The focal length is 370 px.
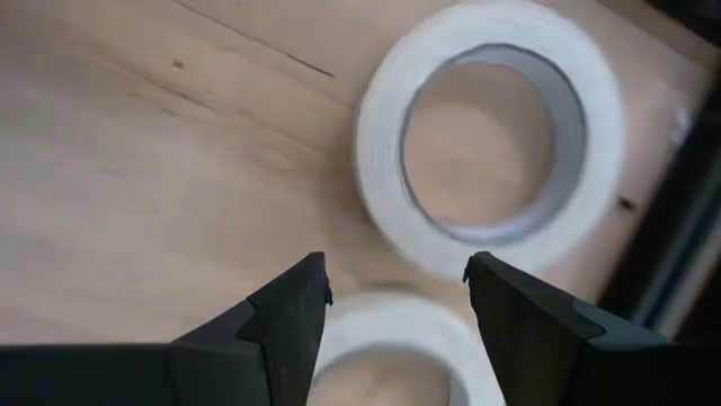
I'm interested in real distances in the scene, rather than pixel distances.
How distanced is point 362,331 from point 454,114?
0.102 metres

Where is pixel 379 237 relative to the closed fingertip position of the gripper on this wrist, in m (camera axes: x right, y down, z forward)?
(-0.005, -0.003, 0.058)

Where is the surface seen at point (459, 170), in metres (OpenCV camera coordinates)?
(0.041, -0.015, 0.164)

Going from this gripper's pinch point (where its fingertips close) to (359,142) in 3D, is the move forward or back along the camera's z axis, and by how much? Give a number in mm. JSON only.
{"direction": "forward", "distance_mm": 36}

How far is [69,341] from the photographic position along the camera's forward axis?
0.511 ft

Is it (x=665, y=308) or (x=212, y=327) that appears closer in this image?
(x=212, y=327)

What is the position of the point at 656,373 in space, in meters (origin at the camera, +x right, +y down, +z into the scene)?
(0.036, 0.021, 0.045)

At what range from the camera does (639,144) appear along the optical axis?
17.4 cm

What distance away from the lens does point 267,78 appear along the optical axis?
14.9 centimetres

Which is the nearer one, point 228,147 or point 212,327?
point 212,327

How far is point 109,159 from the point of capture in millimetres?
146

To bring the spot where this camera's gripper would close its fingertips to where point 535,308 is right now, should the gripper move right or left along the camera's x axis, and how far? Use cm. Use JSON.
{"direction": "right", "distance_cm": 2.2}

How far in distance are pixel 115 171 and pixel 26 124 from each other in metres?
0.035

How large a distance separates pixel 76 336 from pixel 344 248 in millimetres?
121

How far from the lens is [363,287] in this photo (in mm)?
170

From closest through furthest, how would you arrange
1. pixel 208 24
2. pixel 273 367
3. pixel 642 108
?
pixel 273 367
pixel 208 24
pixel 642 108

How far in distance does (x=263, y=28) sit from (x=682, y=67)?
194mm

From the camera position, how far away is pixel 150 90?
5.66 inches

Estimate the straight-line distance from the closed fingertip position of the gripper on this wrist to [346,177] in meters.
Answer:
0.063

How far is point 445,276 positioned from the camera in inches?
6.39

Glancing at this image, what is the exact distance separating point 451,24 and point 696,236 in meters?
0.157

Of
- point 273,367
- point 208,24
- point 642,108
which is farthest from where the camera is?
point 642,108

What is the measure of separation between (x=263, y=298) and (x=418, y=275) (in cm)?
11.0

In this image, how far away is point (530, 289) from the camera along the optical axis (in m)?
0.078

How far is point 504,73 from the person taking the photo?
0.156 metres

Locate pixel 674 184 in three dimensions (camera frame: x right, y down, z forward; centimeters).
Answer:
(15.1, -0.9, 17.7)

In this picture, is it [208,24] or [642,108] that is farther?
[642,108]
